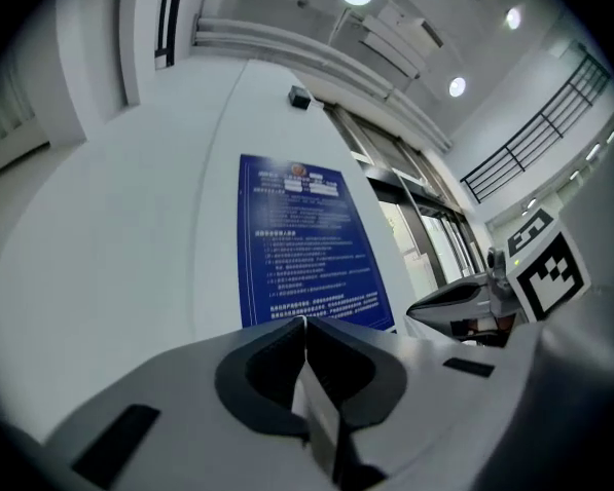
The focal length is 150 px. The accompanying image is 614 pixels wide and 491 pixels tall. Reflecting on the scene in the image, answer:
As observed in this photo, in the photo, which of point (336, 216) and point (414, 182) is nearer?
point (336, 216)

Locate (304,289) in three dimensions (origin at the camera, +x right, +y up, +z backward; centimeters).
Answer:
(-0.3, -7.4, -25.7)

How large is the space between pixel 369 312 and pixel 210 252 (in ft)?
1.024

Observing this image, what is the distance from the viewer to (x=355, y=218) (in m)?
0.388

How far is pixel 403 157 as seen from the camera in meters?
2.687

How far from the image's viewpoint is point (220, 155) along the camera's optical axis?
0.316m

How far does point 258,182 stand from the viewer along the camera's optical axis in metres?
0.319

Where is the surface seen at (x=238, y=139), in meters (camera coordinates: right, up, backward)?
(-0.193, 0.300, -0.363)

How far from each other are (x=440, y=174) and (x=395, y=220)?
133.69 inches

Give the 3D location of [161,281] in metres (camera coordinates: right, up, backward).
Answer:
(-0.216, -0.056, -0.178)

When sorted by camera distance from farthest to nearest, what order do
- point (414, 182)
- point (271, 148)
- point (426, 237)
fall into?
point (414, 182)
point (426, 237)
point (271, 148)

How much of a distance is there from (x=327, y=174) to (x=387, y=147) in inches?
118.36

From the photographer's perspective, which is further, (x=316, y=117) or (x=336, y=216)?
(x=316, y=117)

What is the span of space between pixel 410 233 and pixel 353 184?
108.1 centimetres

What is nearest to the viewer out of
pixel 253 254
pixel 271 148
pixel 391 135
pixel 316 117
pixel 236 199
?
pixel 253 254

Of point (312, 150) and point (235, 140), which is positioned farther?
point (312, 150)

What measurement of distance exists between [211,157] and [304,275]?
34.7 centimetres

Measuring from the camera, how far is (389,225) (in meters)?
0.450

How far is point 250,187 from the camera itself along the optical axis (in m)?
0.304

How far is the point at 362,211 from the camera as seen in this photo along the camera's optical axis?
16.43 inches

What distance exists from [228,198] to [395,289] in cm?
42.3

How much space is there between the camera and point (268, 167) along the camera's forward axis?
1.145ft

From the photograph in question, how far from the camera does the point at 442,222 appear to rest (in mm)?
1553
